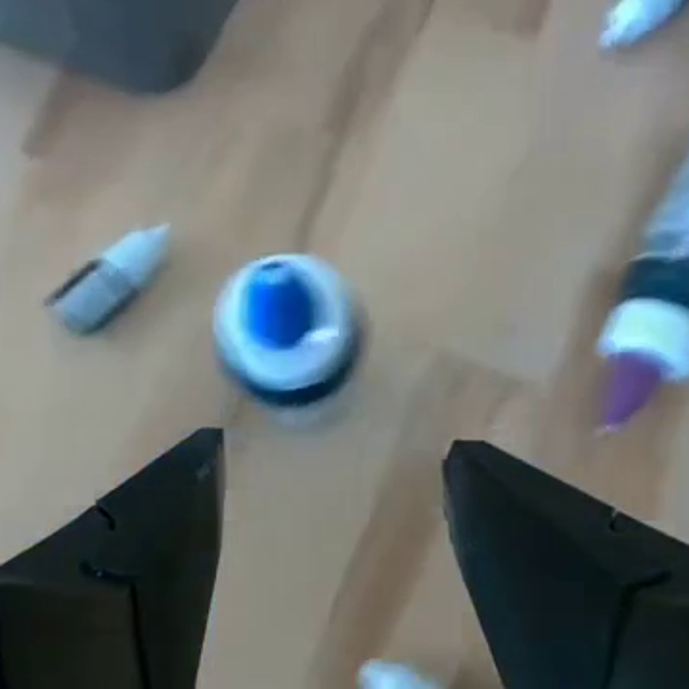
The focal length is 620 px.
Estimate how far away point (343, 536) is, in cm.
21.0
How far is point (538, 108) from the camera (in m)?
0.23
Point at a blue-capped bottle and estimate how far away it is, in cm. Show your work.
Location: (288, 316)
Edges: (227, 285), (350, 372)
Span in the image = √((350 − 227)² + (372 − 285)²) = 151 px
Real span ≈ 3.3 cm
Depth = focal length × real span ÷ span in the image = 620 × 3.3 ÷ 151 = 13.5 cm
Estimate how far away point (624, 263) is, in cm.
22.0
